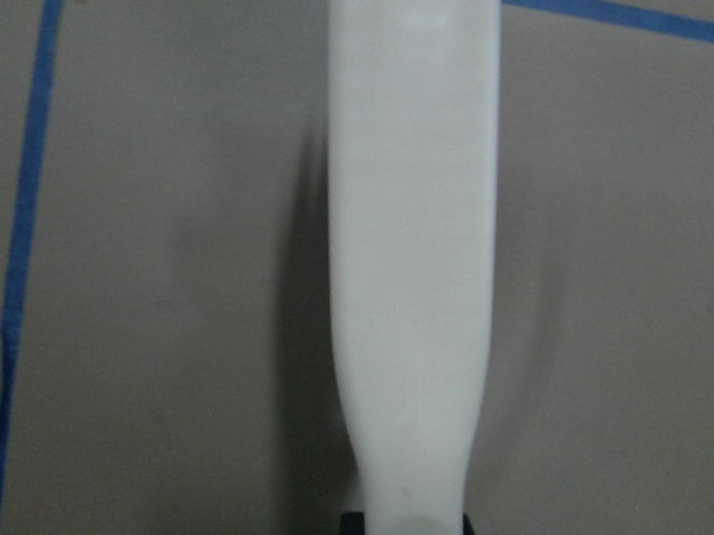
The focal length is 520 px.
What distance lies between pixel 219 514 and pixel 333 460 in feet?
0.207

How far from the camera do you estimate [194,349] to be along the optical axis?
253 mm

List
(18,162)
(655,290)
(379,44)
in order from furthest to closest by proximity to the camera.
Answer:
(655,290), (18,162), (379,44)

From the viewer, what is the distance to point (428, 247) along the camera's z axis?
12.4 centimetres

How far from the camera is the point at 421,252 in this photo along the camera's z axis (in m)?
0.124

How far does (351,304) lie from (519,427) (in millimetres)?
180

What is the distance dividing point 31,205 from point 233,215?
0.095 m

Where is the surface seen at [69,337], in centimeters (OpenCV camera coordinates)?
(-14.0, 3.5, 25.0)

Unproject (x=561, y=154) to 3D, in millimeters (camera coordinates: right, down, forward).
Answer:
(101, -55, 256)

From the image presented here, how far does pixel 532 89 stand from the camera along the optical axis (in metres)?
0.252

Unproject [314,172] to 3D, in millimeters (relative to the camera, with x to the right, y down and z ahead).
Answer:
(-21, -45, 249)

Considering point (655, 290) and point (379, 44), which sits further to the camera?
point (655, 290)

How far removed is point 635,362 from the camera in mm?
267

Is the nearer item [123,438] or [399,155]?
[399,155]

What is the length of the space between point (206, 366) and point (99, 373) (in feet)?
0.171

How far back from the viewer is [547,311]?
0.860ft

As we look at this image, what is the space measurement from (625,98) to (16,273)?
309 mm

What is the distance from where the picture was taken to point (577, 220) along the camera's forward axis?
25.9 cm

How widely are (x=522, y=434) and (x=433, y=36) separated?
21.3 cm

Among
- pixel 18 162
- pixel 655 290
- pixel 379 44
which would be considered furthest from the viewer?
pixel 655 290

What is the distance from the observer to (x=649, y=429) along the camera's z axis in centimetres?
27.1

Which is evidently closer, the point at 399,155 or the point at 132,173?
the point at 399,155

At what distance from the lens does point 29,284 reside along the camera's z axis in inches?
9.73
